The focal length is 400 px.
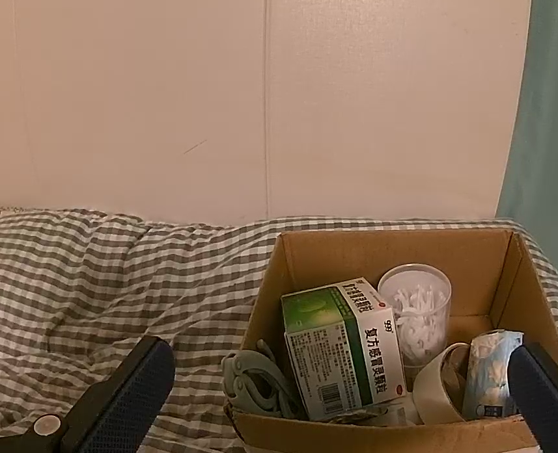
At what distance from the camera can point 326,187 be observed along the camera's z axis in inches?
20.41

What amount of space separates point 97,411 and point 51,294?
17.79 inches

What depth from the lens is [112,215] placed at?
0.554 meters

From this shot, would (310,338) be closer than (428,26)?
Yes

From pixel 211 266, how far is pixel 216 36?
274 mm

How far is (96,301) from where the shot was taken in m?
0.454

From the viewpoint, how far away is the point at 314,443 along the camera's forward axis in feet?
0.692

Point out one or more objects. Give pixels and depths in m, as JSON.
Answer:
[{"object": "grey plastic clip", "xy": [254, 377], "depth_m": 0.242}, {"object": "blue-white tissue pack", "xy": [493, 374], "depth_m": 0.237}, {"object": "grey-and-white checked bedcover", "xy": [96, 283], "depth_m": 0.466}]

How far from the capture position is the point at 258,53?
44.4 cm

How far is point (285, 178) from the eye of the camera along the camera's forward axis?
1.700ft

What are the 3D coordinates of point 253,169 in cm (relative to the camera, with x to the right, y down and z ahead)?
(-3.4, -7.3, 51.8)

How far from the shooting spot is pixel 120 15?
0.432 m

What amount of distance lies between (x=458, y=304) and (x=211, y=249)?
0.953ft

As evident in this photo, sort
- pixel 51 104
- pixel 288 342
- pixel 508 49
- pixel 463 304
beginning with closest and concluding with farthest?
pixel 288 342 < pixel 463 304 < pixel 508 49 < pixel 51 104

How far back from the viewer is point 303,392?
25.9 cm

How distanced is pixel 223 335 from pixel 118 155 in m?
0.296

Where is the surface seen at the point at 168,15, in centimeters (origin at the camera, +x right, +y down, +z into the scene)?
(-14.3, -25.2, 43.0)
